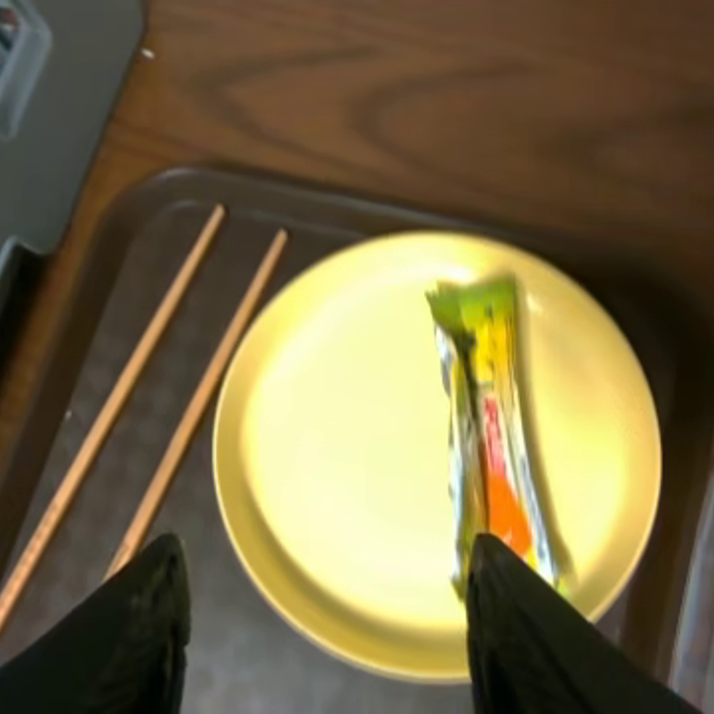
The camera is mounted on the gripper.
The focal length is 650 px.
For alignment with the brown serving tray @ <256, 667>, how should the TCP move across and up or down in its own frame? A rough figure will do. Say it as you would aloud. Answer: Left one inch / down seven inches
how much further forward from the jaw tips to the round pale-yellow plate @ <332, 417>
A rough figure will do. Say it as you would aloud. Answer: Seven inches
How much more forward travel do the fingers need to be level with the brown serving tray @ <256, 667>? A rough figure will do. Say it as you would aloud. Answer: Five inches
